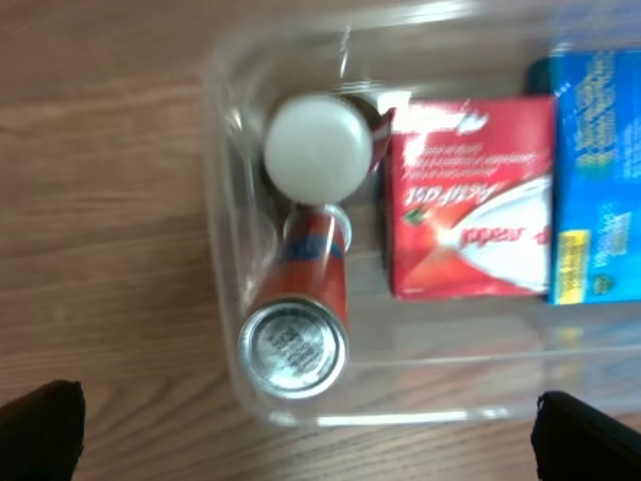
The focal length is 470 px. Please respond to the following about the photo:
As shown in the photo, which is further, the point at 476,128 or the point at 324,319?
the point at 476,128

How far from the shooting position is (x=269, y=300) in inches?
4.35

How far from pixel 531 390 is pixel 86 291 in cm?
25.5

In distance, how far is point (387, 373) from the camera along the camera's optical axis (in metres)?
0.264

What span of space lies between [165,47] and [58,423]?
19.7cm

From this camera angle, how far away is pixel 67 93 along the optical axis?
234 millimetres

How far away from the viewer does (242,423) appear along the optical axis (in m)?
0.272

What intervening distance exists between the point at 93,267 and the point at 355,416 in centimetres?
16.9

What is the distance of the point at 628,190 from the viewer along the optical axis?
8.08 inches

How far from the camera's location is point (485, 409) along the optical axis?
0.881 feet

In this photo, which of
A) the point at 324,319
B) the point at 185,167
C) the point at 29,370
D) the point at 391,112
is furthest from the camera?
the point at 29,370

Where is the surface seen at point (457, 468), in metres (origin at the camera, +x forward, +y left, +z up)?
(0.277, -0.081, -0.134)

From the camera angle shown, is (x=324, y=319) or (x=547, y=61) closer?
(x=324, y=319)

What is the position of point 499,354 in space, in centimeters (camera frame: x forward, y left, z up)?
(26.2, -9.9, -6.3)

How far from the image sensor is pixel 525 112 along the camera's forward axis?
0.202m

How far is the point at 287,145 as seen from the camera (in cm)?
12.5

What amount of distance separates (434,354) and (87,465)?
0.715 ft

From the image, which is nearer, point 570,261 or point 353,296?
point 570,261

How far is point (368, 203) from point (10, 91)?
0.630 feet

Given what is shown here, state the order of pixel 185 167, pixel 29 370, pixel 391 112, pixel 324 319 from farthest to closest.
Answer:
pixel 29 370 > pixel 185 167 > pixel 391 112 > pixel 324 319

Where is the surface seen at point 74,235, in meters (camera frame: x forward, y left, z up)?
(0.249, 0.133, 0.003)

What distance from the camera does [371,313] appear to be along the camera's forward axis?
0.844 ft

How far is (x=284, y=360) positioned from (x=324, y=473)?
0.652 feet
